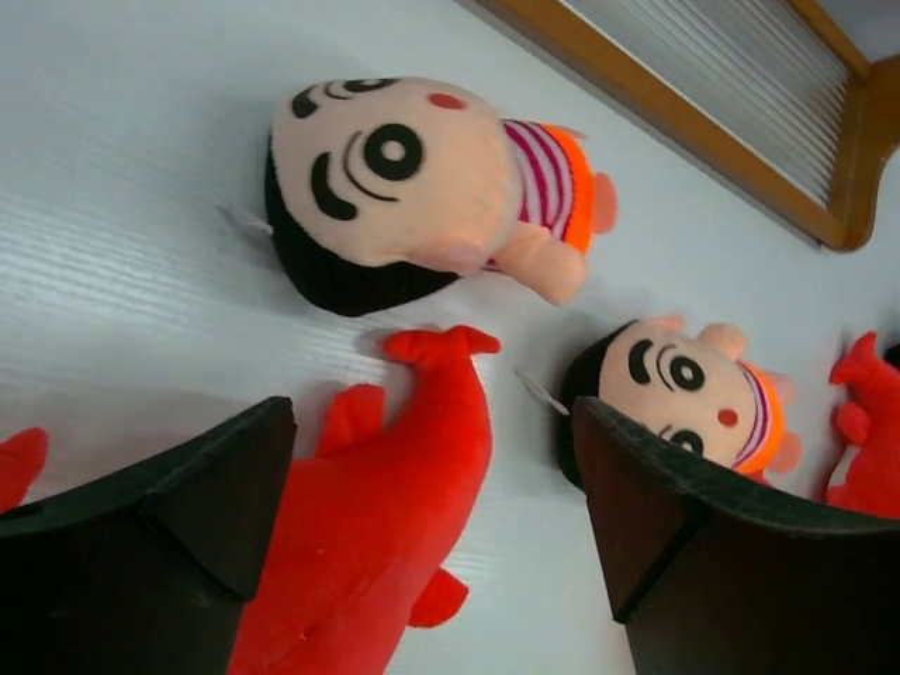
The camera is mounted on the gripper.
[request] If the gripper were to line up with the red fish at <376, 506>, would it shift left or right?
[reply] Left
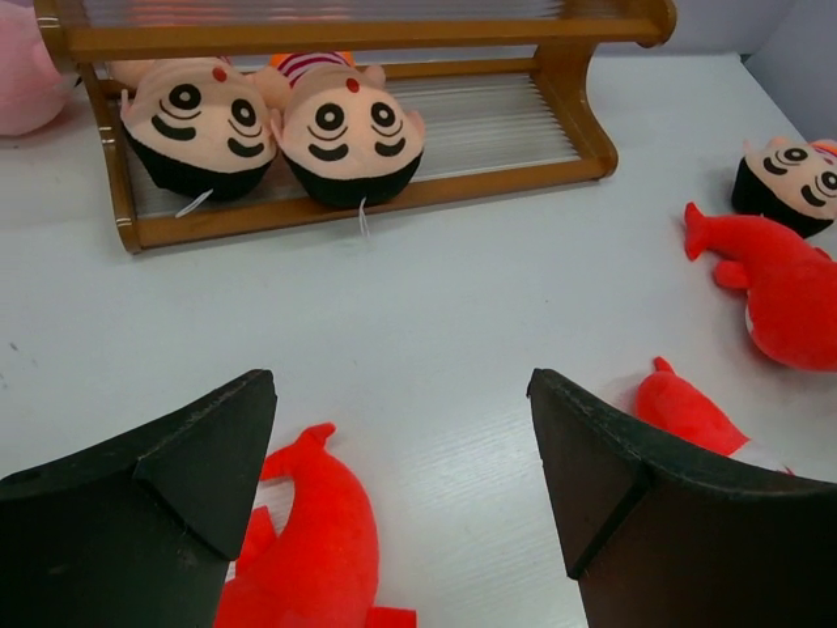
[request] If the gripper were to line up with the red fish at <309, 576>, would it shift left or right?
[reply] Left
